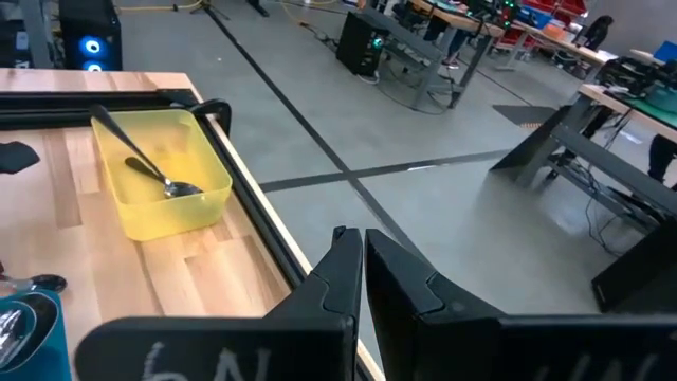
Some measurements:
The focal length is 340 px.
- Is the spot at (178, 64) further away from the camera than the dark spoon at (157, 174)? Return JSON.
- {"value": true}
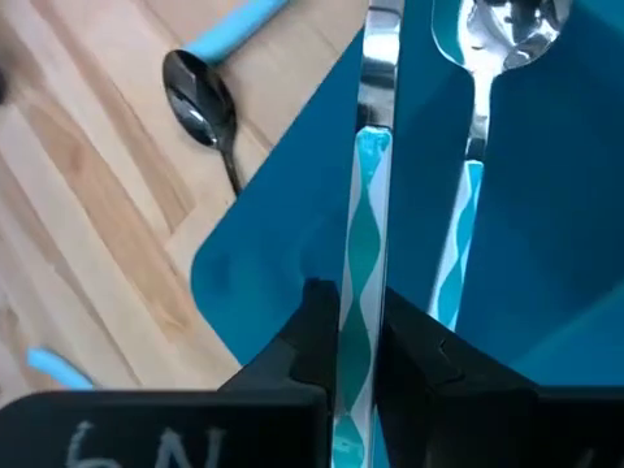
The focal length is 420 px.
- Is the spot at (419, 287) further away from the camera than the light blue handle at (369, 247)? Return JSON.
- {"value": true}
